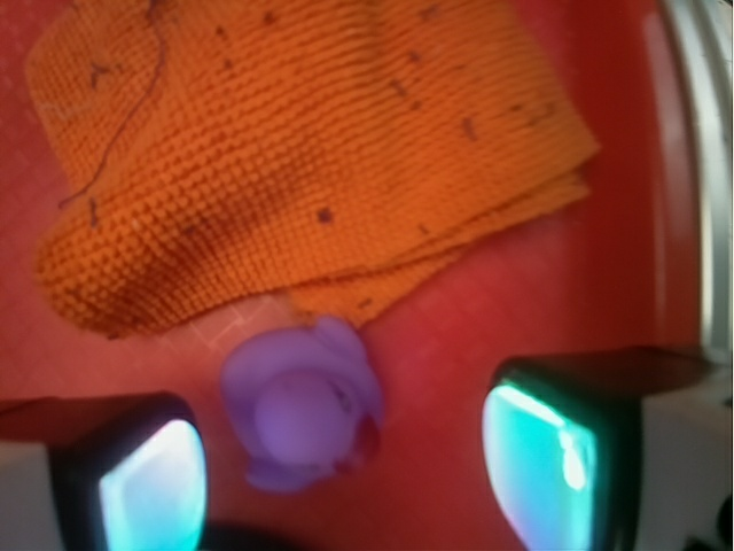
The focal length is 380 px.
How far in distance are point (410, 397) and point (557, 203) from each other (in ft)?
0.173

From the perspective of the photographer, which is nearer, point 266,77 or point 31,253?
point 266,77

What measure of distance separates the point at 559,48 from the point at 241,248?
9.8 cm

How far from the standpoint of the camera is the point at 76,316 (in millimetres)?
63

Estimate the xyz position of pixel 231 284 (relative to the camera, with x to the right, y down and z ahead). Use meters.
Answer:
(-0.025, 0.001, 0.080)

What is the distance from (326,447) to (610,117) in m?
0.102

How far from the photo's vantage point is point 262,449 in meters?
0.072

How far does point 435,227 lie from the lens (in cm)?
7.6

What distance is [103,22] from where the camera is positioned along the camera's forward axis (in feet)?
0.241

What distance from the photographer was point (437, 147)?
75 mm

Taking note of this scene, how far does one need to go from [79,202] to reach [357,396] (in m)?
0.059

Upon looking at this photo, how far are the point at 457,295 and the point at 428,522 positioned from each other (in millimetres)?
54

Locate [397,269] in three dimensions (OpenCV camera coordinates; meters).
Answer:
(0.011, -0.003, 0.083)

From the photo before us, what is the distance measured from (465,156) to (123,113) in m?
0.066

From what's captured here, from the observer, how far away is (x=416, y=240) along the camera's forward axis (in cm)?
7.6

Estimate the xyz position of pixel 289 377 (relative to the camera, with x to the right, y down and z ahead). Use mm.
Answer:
(-11, 17, 68)

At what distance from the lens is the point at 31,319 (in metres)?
0.088

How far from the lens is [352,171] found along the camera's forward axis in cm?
7.1

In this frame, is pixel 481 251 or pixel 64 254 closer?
pixel 64 254

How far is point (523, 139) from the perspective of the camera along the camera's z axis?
73mm
